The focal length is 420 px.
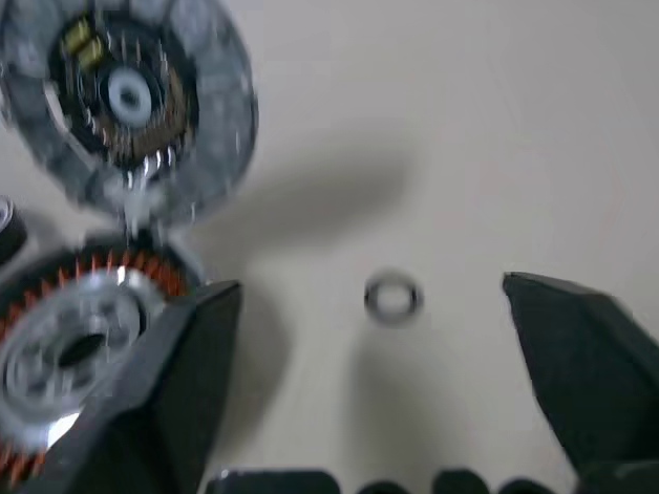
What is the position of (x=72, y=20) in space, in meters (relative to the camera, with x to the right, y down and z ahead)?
(-0.083, -0.074, 0.132)

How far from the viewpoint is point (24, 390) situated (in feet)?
0.421

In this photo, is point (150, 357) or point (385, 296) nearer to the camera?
point (150, 357)

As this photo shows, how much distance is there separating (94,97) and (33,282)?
7.3 centimetres

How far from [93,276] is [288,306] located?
0.242ft

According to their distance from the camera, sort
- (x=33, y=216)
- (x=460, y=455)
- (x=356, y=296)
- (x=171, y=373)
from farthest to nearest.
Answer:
1. (x=33, y=216)
2. (x=356, y=296)
3. (x=460, y=455)
4. (x=171, y=373)

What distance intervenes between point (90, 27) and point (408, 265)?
14.0cm

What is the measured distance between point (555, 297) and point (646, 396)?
24 millimetres

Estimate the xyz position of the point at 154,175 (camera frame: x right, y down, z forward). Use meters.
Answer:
(-0.064, -0.026, 0.150)

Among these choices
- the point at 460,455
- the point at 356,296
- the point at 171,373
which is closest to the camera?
the point at 171,373

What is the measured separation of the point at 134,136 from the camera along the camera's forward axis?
148 millimetres

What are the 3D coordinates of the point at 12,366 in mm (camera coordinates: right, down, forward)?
(-104, 39, 134)

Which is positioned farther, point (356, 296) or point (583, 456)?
point (356, 296)

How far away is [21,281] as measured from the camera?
15.4 cm

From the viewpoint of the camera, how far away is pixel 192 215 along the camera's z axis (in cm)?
15.3

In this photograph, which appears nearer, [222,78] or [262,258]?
[222,78]

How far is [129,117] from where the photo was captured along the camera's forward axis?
0.479 feet

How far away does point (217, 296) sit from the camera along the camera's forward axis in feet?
0.286

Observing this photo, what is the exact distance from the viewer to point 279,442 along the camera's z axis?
13.0 centimetres

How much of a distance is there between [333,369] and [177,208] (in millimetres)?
81

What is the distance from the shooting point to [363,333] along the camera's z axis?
15.1cm

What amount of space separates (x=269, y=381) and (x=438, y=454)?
59mm

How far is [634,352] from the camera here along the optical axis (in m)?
0.063
